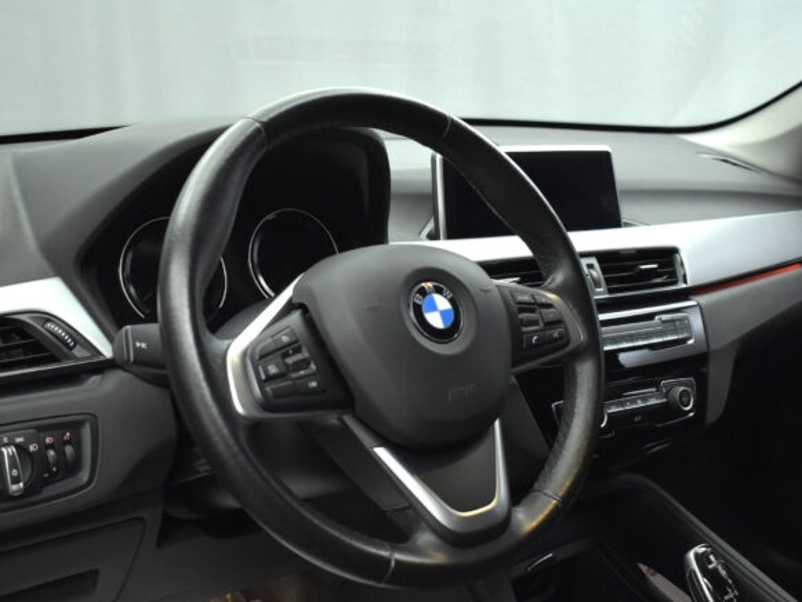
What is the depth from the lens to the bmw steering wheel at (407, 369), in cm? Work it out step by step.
Edges: (379, 91), (382, 587)
Physical size across the view: about 36.0 cm
Apparent size = sqrt((382 - 379)^2 + (587 - 91)^2) = 496 px
Focal length: about 1000 px
Distance from the camera = focal length * physical size / apparent size = 1000 * 36.0 / 496 = 72.6 cm
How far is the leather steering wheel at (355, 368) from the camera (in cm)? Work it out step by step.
Edges: (373, 90), (373, 586)
Physical size across the view: about 36.0 cm
Apparent size = 586 - 90 = 496 px
Distance from the camera = focal length * physical size / apparent size = 1000 * 36.0 / 496 = 72.6 cm
